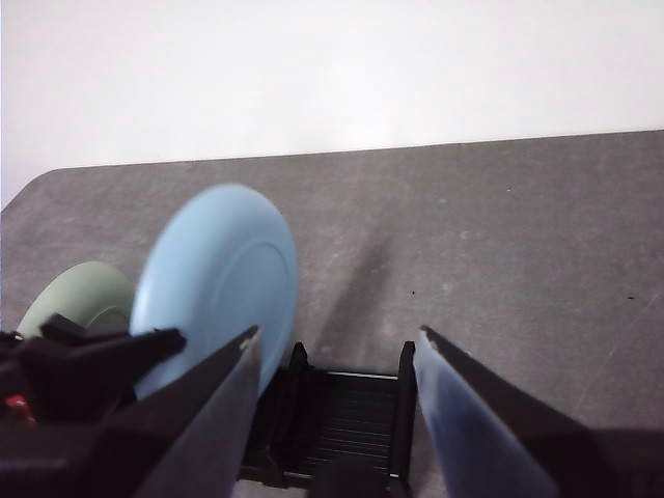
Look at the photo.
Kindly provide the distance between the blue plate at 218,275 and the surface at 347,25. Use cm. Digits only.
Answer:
46.9
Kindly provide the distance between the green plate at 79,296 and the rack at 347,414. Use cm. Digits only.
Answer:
27.4
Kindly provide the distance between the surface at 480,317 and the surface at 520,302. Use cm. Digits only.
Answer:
4.7
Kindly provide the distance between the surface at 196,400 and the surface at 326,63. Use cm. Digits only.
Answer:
67.5
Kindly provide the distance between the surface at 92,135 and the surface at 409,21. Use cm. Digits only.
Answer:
62.0
